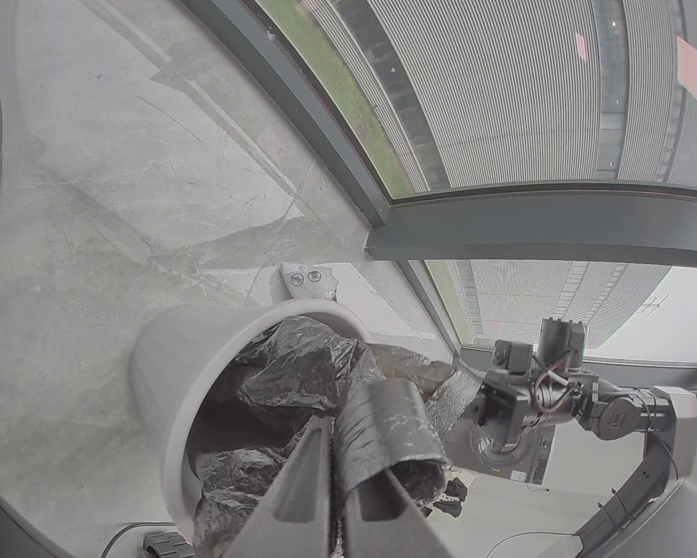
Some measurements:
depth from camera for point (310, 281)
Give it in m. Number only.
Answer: 0.436
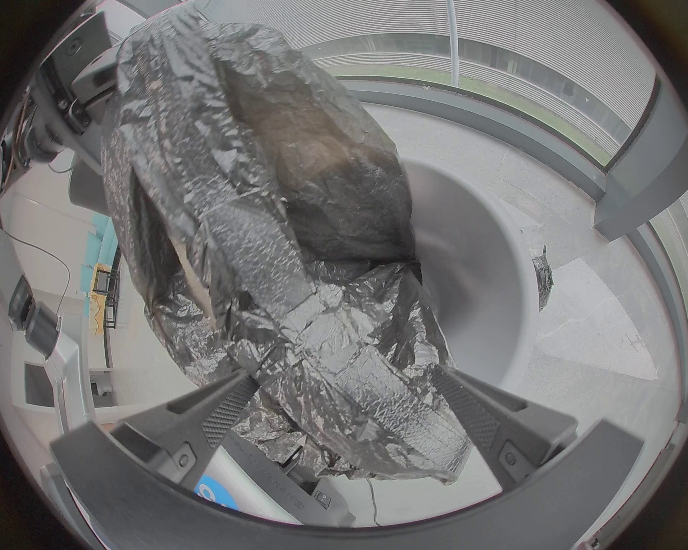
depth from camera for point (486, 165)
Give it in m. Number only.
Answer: 0.307
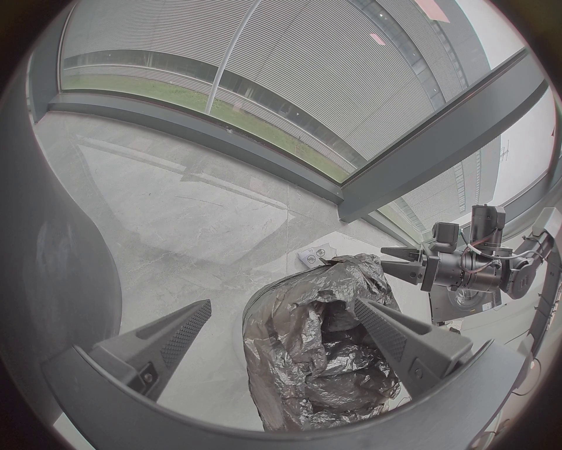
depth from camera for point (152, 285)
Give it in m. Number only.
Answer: 0.220
